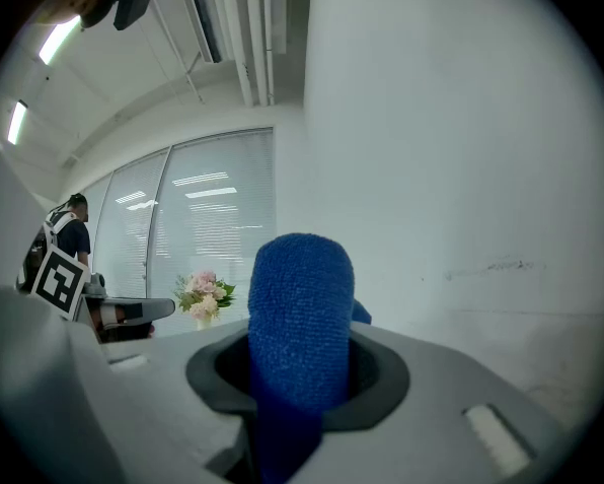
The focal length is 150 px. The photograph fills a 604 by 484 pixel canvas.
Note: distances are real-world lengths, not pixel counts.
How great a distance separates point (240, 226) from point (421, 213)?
102.8 centimetres

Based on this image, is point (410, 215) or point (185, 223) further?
point (185, 223)

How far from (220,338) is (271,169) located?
1.24 m

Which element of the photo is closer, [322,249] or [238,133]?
[322,249]

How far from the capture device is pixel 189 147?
1.14 metres

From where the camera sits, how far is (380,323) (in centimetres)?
28.3

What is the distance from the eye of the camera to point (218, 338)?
6.4 cm

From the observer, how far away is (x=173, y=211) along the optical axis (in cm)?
100.4

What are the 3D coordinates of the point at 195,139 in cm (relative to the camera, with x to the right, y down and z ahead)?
(-103.1, -99.4, 112.3)

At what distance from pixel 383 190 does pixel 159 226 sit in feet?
4.89

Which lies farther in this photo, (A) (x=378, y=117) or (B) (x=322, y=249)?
(A) (x=378, y=117)

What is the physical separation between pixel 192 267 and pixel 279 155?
3.540 feet

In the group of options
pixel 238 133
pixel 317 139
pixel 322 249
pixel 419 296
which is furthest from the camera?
pixel 238 133

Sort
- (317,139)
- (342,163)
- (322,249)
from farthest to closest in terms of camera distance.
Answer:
(317,139)
(342,163)
(322,249)

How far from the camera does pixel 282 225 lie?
100.6 centimetres

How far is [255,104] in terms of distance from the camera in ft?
4.13

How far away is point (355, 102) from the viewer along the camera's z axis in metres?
0.30

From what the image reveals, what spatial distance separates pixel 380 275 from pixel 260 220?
89.3 centimetres

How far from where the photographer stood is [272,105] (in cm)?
125.3

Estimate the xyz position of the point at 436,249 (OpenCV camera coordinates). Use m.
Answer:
(0.168, 0.009, 0.157)

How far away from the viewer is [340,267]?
7.9 cm

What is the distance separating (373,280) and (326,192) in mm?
486

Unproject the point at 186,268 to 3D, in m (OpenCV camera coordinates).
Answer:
(-0.822, 0.191, 0.929)
